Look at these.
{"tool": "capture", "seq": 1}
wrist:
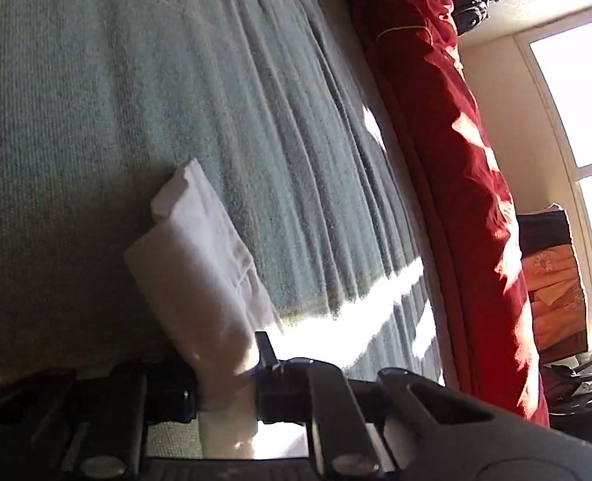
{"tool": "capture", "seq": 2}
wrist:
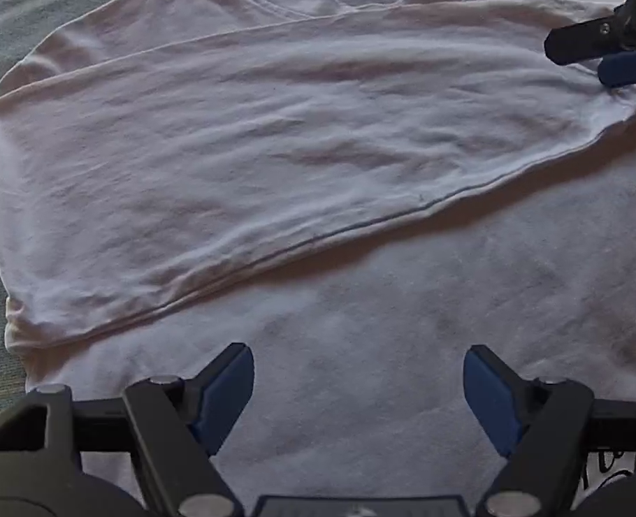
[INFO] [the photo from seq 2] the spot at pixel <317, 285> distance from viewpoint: 225 mm
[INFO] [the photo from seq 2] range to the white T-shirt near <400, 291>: 225 mm
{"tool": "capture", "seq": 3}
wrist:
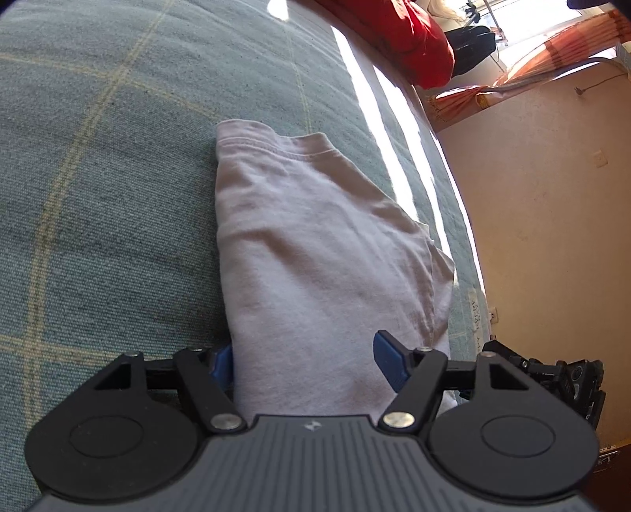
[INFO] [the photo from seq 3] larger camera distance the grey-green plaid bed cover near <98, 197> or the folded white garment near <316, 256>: The folded white garment
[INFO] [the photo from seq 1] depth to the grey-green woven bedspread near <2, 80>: 96 mm
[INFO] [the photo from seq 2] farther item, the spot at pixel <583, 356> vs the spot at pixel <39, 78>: The spot at pixel <39, 78>
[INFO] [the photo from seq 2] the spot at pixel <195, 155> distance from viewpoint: 240 mm
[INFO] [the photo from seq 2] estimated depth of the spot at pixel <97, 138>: 244 mm
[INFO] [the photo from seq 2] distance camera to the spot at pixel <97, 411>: 93 mm
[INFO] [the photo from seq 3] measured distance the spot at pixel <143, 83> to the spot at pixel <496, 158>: 1736 mm
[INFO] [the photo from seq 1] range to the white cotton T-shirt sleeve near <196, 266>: 102 mm
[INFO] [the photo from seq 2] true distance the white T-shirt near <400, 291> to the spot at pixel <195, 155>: 114 mm
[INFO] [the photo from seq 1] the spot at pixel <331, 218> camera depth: 295 mm
